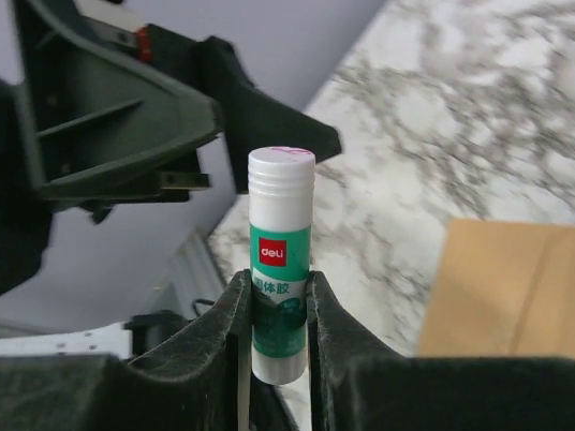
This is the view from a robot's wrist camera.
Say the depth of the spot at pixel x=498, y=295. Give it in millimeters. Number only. 354
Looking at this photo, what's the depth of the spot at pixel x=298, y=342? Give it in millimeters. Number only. 140
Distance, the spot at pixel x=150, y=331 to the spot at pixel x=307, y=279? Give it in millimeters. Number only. 381
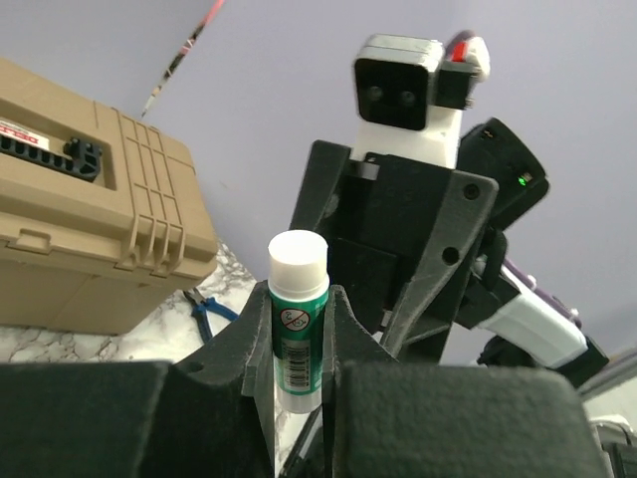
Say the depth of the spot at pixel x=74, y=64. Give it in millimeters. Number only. 682
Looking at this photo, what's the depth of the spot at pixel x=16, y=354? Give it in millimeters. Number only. 437
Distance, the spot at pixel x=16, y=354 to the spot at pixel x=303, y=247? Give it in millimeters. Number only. 483
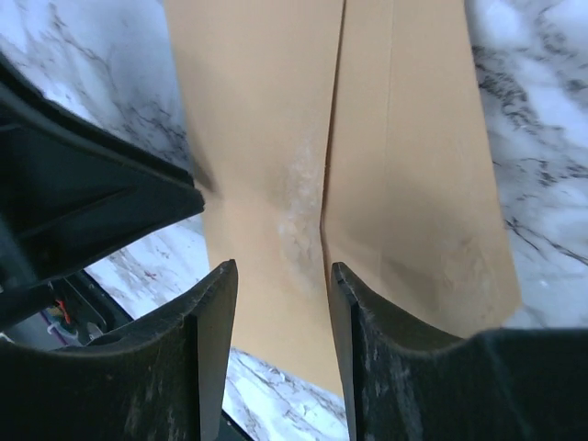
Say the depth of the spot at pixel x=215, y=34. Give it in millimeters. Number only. 162
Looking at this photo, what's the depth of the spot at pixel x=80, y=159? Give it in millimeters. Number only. 147
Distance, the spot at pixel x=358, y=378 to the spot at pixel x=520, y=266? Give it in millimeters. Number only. 86
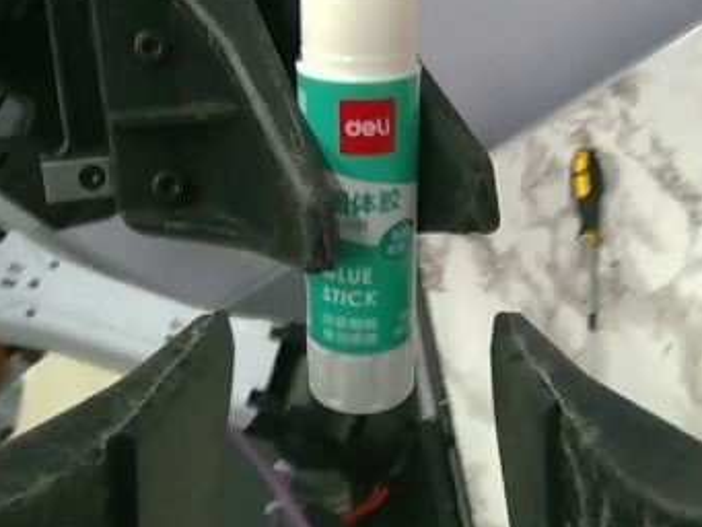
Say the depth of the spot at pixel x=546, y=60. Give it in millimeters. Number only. 723
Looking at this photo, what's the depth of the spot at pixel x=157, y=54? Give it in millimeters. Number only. 172
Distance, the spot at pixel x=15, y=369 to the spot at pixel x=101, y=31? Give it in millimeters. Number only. 2364
